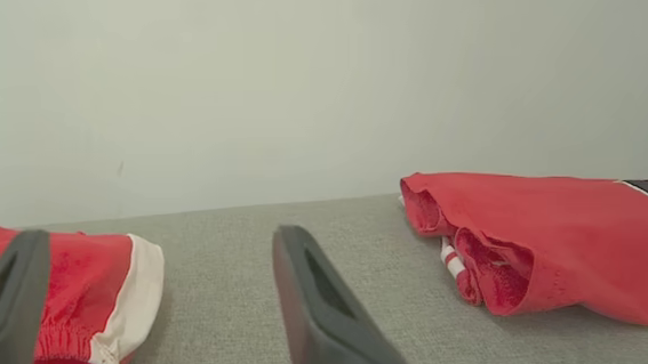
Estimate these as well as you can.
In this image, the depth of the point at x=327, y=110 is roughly 67.0 centimetres.
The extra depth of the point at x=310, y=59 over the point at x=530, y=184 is 17.5 centimetres.
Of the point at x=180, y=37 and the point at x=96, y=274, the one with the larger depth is the point at x=180, y=37.
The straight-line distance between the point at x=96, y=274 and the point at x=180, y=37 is 41.2 centimetres.
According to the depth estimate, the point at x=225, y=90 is 64.3 centimetres from the camera.
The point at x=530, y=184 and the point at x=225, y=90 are 32.9 centimetres apart.
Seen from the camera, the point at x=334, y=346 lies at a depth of 8.3 centimetres.
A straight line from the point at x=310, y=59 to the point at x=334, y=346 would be 58.9 centimetres long.
